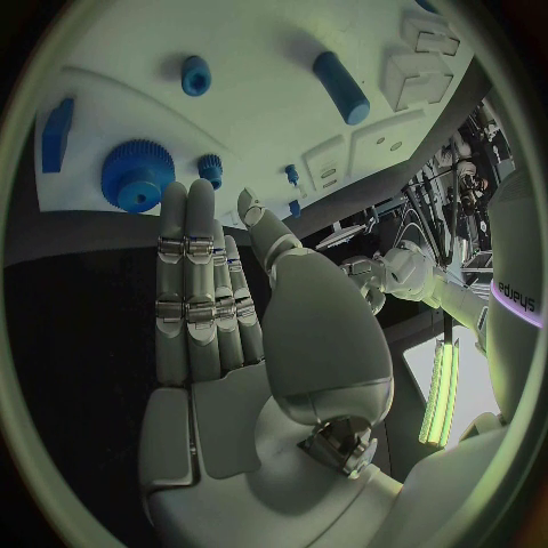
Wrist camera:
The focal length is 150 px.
For this image, determine the depth of the surface at (203, 113). [centimeters] Return JSON.
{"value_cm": 7.3}
Distance of the surface at (178, 137) from the lens? [centimeters] Return JSON.
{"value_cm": 8.1}
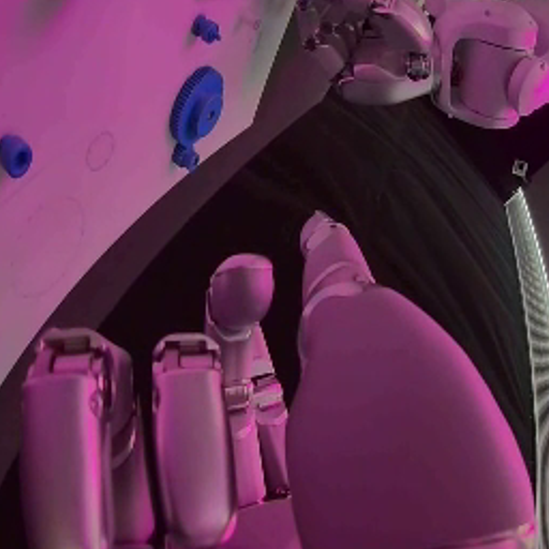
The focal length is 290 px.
For this image, determine the depth of the surface at (185, 172). [centimeters] Return JSON.
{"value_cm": 30.8}
Distance of the surface at (472, 344) from the lens? [centimeters] Return JSON.
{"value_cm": 97.8}
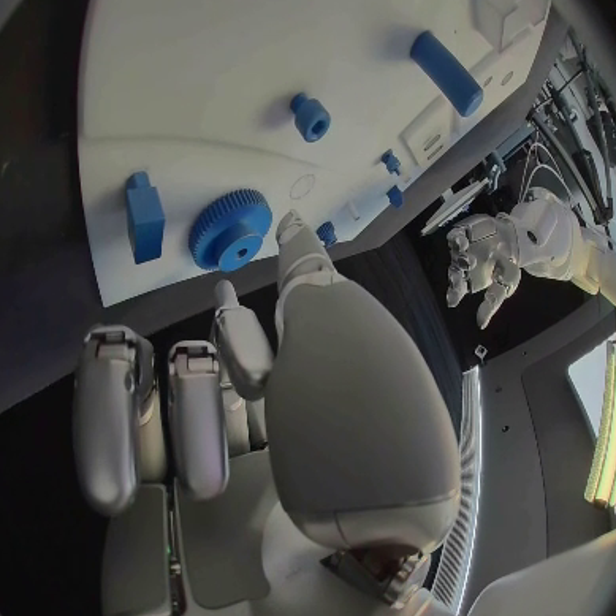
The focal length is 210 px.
For this image, determine the depth of the surface at (417, 113). [centimeters] Return JSON.
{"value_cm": 14.7}
Distance of the surface at (407, 295) from the lens? [centimeters] Return JSON.
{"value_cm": 161.1}
